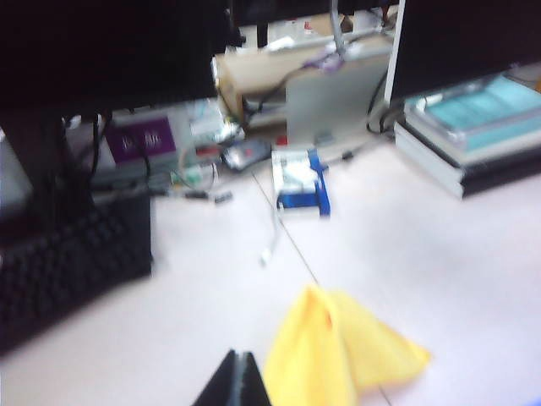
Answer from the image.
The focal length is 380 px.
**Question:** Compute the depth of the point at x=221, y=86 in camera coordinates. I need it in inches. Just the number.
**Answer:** 34.8

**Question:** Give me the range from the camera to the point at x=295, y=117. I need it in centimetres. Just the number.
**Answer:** 79.7

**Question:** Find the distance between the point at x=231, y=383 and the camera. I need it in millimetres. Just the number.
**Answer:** 85

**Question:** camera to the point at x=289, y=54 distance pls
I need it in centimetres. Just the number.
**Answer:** 92.7

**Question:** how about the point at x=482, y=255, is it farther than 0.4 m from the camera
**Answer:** yep

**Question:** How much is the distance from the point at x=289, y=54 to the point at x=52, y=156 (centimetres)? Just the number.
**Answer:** 58.4

